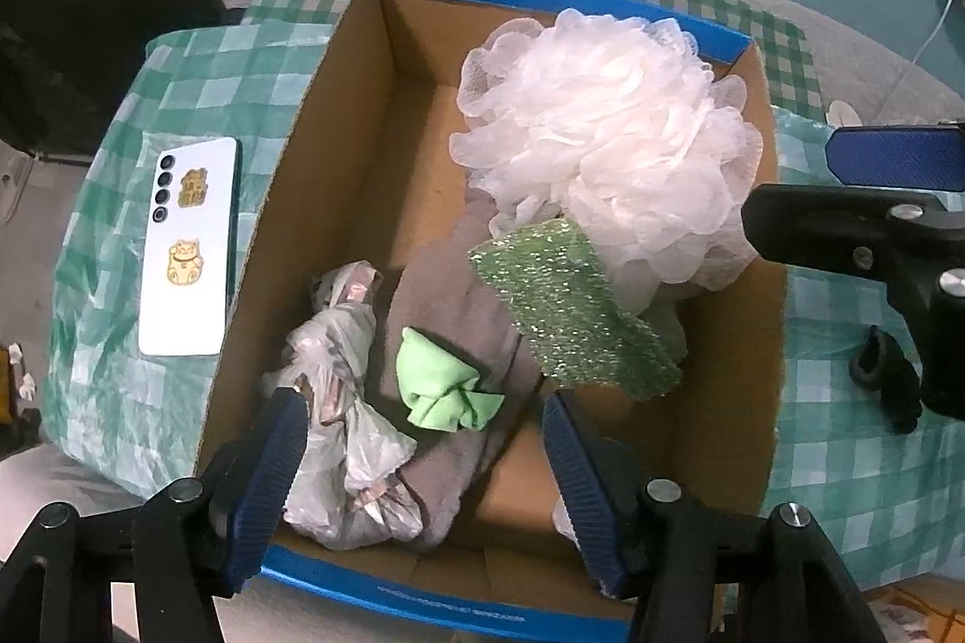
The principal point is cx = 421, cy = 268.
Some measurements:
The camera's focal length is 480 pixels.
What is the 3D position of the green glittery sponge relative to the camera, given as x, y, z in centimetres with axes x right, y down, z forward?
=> 5.0, 0.1, 19.2
